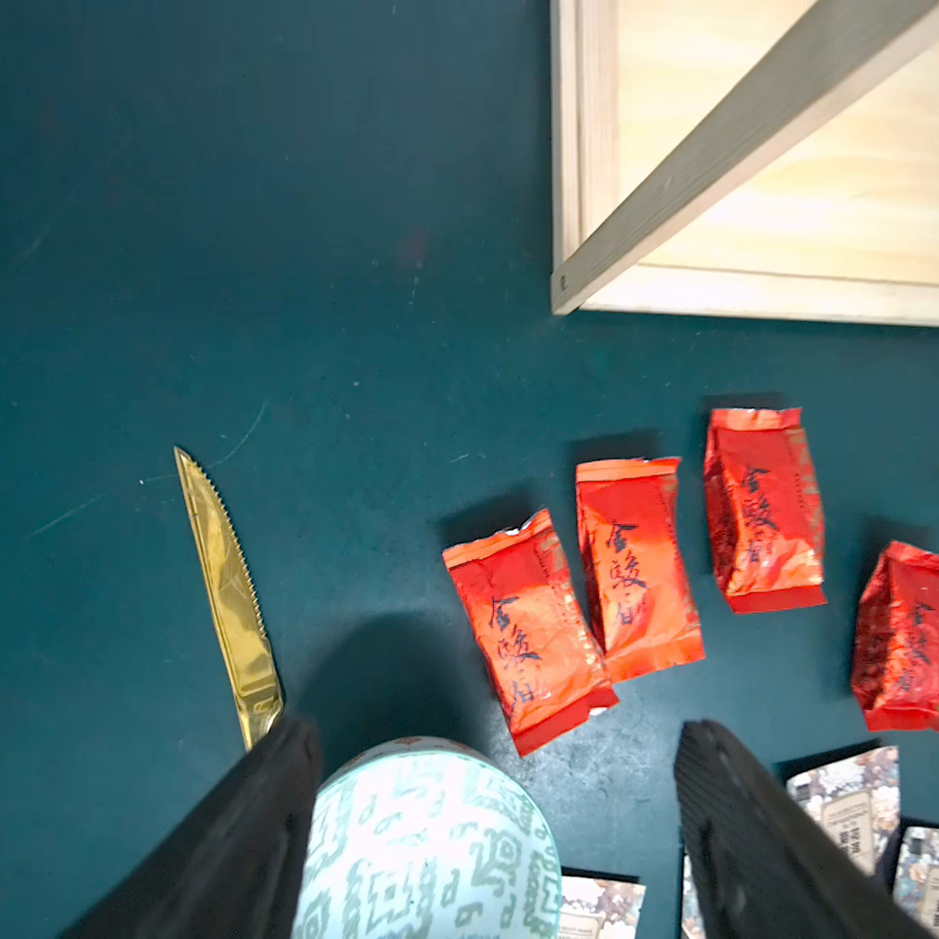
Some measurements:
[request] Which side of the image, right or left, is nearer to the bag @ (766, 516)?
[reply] Right
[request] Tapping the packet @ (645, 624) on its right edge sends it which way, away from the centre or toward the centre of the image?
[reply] Toward the centre
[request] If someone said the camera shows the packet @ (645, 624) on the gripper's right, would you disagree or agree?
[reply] Agree
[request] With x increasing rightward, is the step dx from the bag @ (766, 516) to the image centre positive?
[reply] No
